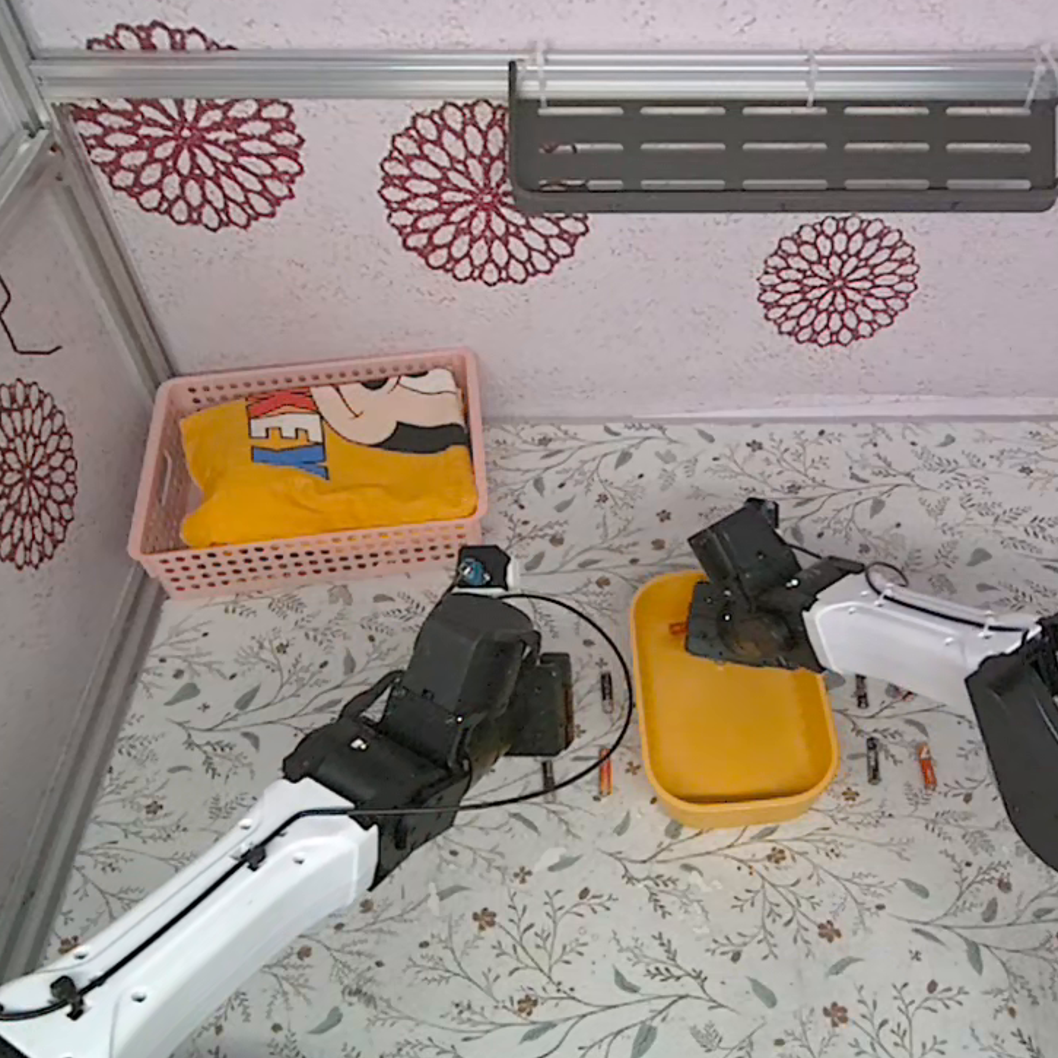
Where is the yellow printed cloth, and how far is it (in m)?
(388, 442), 1.132 m
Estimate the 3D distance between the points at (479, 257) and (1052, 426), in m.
0.67
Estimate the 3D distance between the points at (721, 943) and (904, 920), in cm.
15.0
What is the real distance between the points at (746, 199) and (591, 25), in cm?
19.8
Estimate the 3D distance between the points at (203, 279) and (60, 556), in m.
0.32
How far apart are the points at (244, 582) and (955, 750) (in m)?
0.70
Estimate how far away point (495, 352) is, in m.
1.21
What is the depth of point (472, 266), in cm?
112.9
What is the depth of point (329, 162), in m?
1.03
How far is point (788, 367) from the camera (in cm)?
123.9
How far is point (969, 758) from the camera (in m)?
0.98
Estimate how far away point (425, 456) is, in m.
1.12
